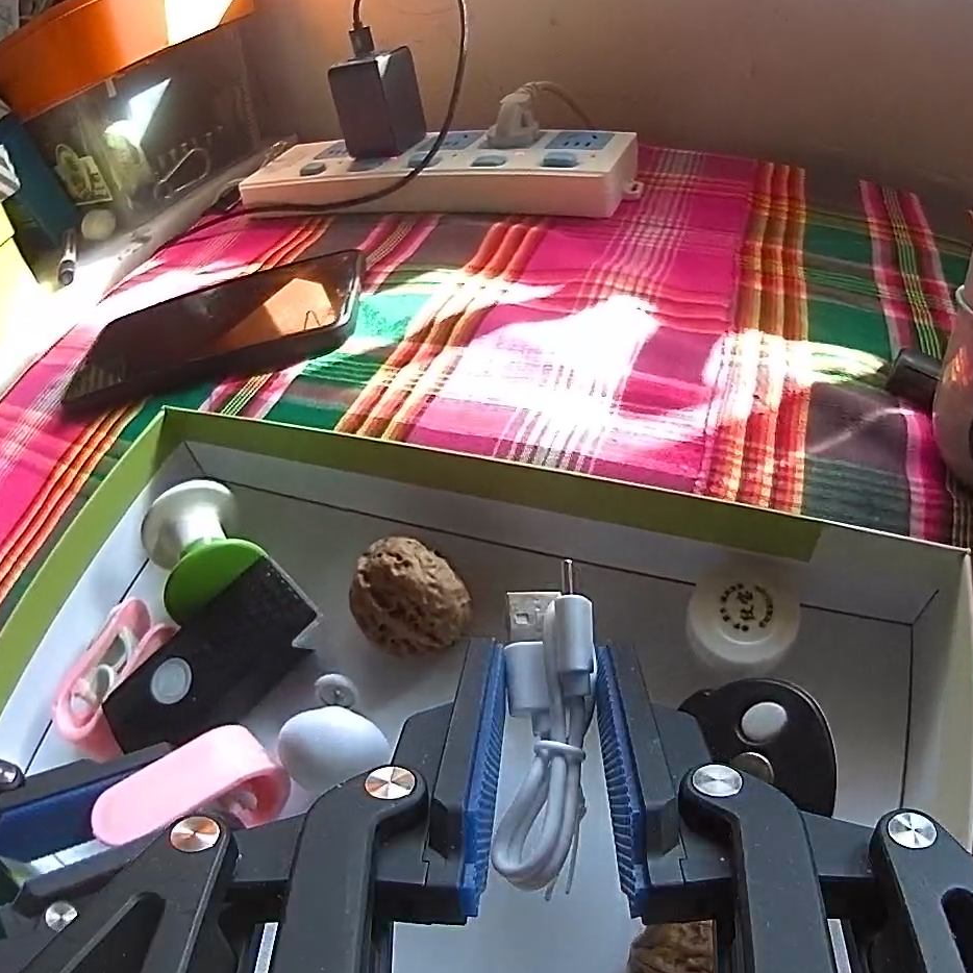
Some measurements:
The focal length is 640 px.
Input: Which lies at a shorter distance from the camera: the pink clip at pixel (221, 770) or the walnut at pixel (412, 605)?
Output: the pink clip
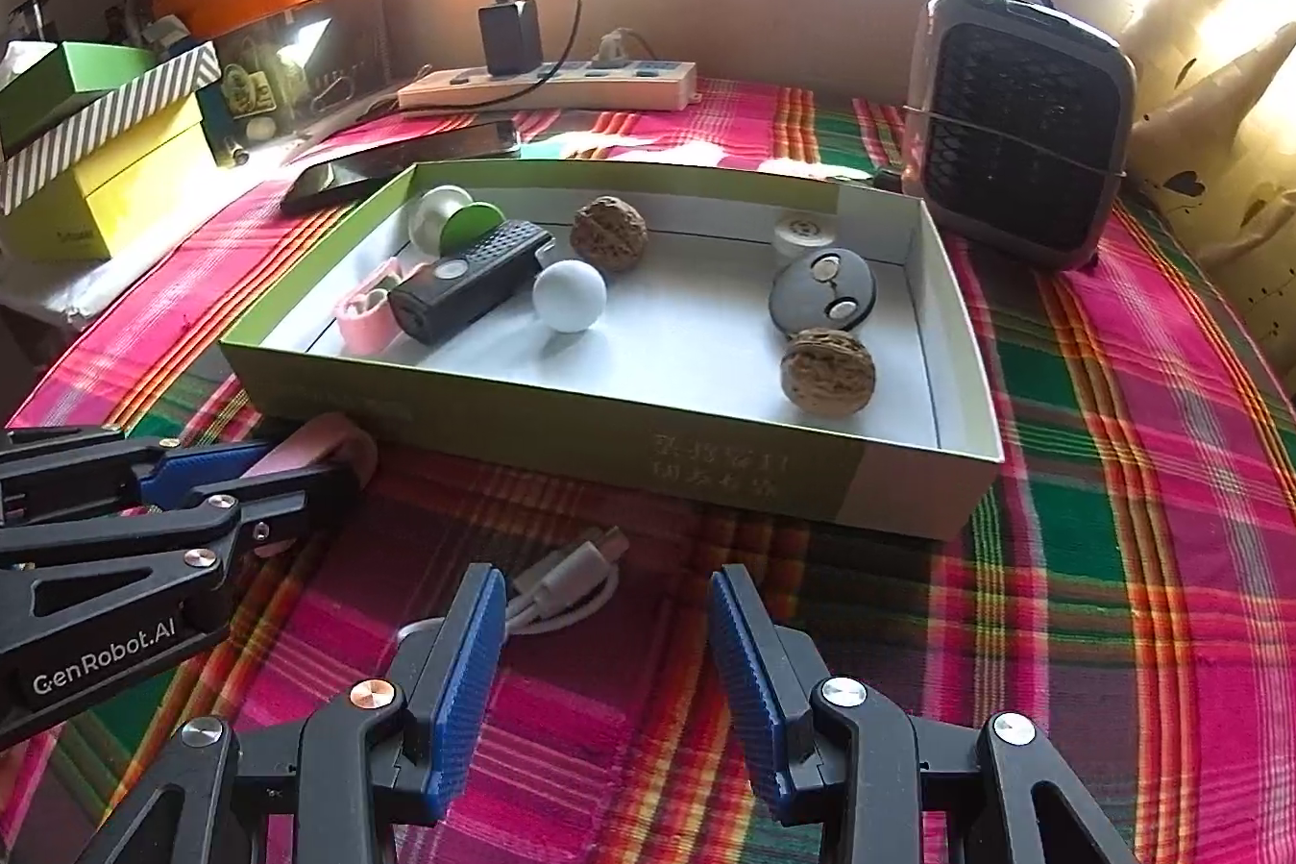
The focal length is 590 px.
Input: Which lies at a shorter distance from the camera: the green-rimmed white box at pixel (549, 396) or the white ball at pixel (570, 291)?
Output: the green-rimmed white box
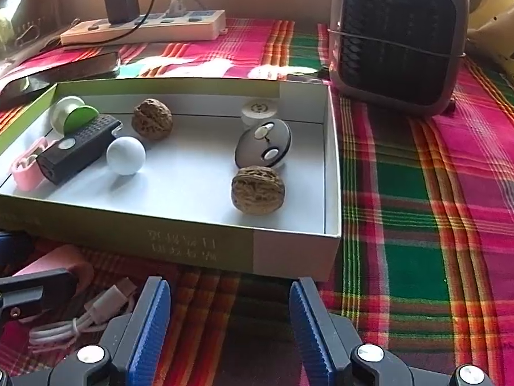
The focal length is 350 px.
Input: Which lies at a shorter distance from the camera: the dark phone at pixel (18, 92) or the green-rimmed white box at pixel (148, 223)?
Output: the green-rimmed white box
